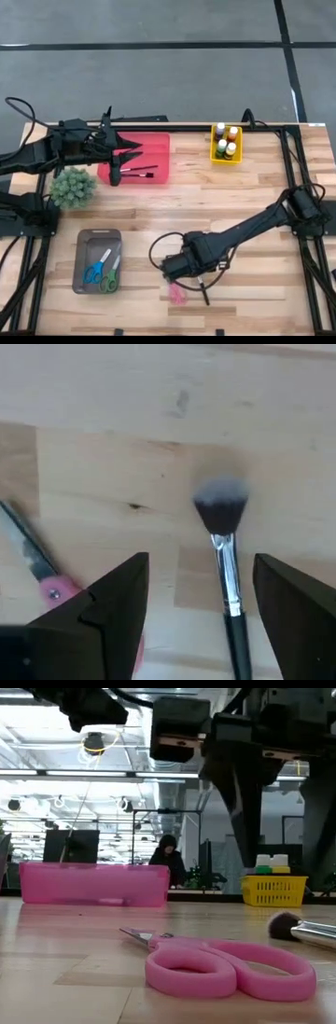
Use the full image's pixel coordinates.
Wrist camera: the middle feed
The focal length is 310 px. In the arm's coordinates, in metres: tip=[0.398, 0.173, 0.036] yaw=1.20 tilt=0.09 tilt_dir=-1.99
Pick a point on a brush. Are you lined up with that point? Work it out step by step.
Brush: at (228, 568)
Going straight down, the gripper lands at: (203, 522)
Gap right in the image ≈ 0.014 m
Gap up in the image ≈ -0.025 m
Image right, in the arm's axes = (cos(yaw), sin(yaw)) = (cos(1.20), sin(1.20)) = (0.362, 0.932)
Image up, in the arm's axes = (-sin(yaw), cos(yaw)) = (-0.932, 0.362)
Move = gap right × image right + gap up × image up = 0.014 × (0.362, 0.932) + (-0.025) × (-0.932, 0.362) = (0.028, 0.004) m
New position = tip + move = (0.398, 0.173) + (0.028, 0.004) = (0.426, 0.177) m
Distance to move = √(0.028² + 0.004²) = 0.028 m
Lined up (within 0.02 m)? 0.028 ≥ 0.02, so no
